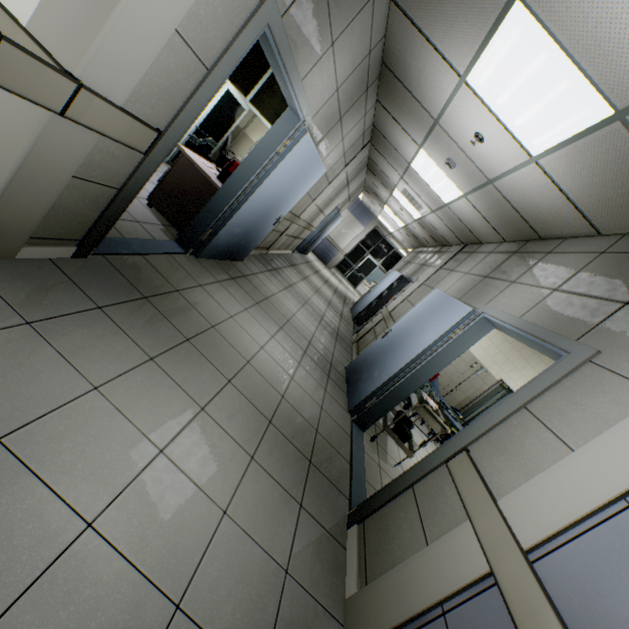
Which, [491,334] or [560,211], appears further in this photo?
[491,334]

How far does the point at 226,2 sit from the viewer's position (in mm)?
1743

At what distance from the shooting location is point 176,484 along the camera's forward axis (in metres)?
1.71

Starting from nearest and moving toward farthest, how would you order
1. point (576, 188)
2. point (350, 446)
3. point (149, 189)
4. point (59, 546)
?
point (59, 546), point (576, 188), point (350, 446), point (149, 189)

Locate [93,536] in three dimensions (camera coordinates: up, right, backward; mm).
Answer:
(-895, -891, -1283)

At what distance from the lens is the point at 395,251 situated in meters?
18.7

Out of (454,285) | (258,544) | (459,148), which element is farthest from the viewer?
(454,285)

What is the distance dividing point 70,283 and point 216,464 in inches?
61.5

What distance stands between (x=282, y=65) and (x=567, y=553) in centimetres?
346

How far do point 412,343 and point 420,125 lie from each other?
9.71 ft

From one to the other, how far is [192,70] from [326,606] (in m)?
3.27

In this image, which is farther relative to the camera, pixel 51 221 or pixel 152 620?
pixel 51 221

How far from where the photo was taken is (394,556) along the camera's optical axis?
2019 millimetres

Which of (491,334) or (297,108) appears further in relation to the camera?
(491,334)

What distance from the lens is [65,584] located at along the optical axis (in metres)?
1.13

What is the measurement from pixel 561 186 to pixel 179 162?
4.18 metres

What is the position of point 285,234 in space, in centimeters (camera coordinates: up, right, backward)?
(192, -69, -774)

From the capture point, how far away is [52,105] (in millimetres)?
1423

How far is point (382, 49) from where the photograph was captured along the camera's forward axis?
3.70 m

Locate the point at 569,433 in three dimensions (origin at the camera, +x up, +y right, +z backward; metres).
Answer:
(-0.66, 1.42, -1.78)

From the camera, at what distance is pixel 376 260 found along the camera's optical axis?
18.9 meters

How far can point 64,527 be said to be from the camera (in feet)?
4.05

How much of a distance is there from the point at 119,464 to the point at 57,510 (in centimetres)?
31
